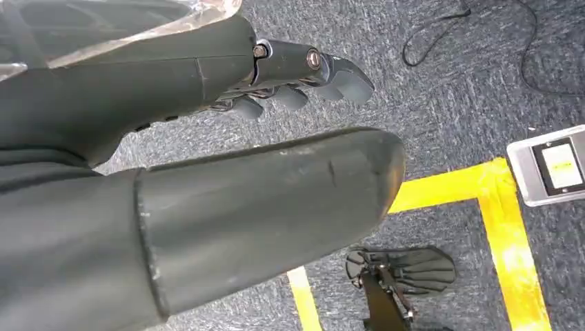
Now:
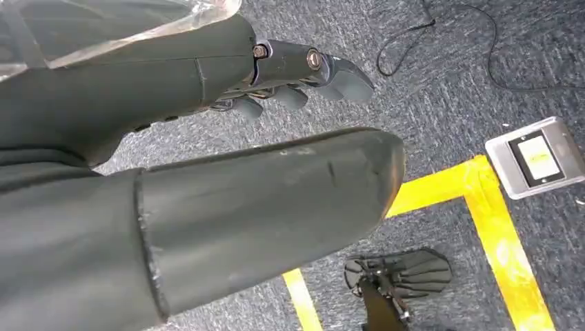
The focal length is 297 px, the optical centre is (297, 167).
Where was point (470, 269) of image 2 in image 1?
[475, 271]
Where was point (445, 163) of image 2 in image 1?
[462, 163]
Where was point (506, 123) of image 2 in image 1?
[532, 127]
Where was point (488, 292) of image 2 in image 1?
[490, 295]
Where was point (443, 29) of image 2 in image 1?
[477, 20]
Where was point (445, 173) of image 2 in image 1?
[460, 173]
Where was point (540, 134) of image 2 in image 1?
[567, 142]
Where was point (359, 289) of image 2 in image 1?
[359, 281]
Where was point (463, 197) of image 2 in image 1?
[476, 199]
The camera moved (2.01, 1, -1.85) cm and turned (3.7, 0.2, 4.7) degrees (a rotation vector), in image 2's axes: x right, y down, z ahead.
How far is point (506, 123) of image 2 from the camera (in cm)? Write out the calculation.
Match in image 1: (532, 127)
Lens distortion: small
Corrected for the turn = (532, 127) rotated by (-3.7, -0.2, -4.7) degrees = (525, 128)
Disparity in x = 525 - 506 = 19 px
Pixels from centre = 525 - 297 = 228 px
Depth = (focal length × move right - pixels from centre × move ahead) / disparity = (297 × 2.01 - 228 × (-1.85)) / 19 = (596.97 - (-421.8)) / 19 = 1018.77 / 19 = 53.6 cm
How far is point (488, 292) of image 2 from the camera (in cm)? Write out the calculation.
Match in image 1: (490, 295)
Lens distortion: small
Corrected for the turn = (490, 295) rotated by (-3.7, -0.2, -4.7) degrees = (505, 301)
Disparity in x = 505 - 488 = 17 px
Pixels from centre = 505 - 297 = 208 px
Depth = (focal length × move right - pixels from centre × move ahead) / disparity = (297 × 2.01 - 208 × (-1.85)) / 17 = (596.97 - (-384.8)) / 17 = 981.77 / 17 = 57.8 cm
